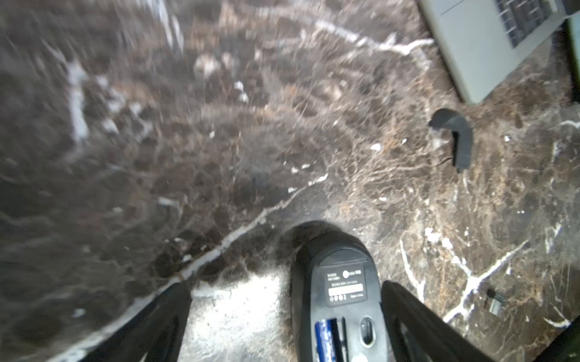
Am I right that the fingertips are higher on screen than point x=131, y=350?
Yes
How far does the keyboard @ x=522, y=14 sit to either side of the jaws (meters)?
Right 0.261 meters
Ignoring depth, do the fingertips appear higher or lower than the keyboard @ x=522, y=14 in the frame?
Lower
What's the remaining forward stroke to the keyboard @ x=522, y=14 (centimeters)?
Roughly 21.0 centimeters
